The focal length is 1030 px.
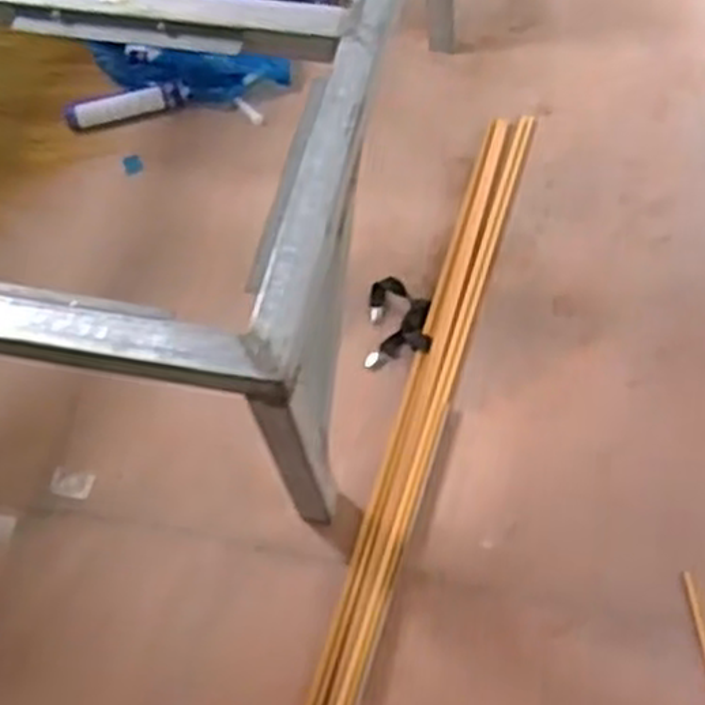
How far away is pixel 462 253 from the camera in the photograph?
5.462 ft

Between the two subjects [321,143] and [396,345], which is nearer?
[321,143]

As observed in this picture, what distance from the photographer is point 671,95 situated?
1.820m

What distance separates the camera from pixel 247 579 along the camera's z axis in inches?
60.26

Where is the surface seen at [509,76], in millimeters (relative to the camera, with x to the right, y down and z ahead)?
(288, -504, 1846)

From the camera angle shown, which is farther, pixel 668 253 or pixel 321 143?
pixel 668 253

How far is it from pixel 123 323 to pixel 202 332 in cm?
8.5

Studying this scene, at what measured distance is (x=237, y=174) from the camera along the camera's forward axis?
180.4 centimetres

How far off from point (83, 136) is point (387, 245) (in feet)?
1.941

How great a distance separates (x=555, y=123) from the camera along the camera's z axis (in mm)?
1796

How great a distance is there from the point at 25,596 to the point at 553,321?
0.888m

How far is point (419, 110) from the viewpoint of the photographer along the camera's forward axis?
1.824m

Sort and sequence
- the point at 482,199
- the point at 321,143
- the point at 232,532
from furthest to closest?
the point at 482,199, the point at 232,532, the point at 321,143

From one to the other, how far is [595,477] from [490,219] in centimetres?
47.0

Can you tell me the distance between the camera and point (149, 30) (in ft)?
4.340

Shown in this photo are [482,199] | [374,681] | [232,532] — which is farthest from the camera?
[482,199]

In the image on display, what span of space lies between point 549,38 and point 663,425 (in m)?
0.802

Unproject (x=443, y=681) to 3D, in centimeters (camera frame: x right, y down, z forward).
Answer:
(12.1, 43.4, 136.7)

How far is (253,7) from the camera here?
1278mm

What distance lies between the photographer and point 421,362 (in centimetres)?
157.6

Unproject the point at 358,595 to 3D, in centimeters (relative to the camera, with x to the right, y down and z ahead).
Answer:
(1.0, 33.2, 141.7)

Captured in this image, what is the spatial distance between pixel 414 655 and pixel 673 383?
56.7 centimetres

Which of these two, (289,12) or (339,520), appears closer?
(289,12)
